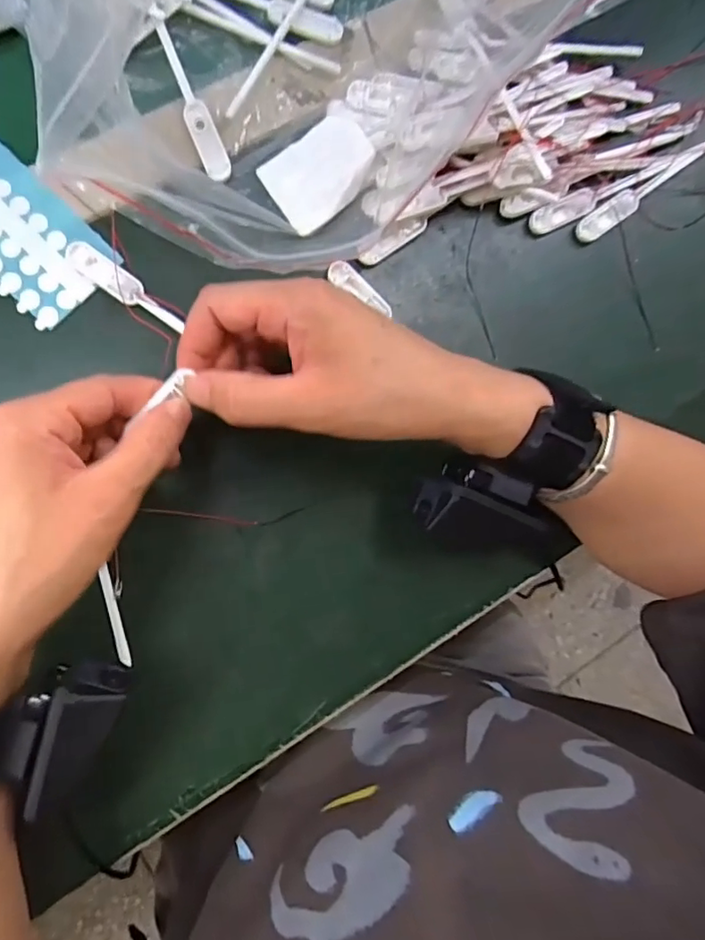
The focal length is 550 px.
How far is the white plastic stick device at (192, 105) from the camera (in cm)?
30.8
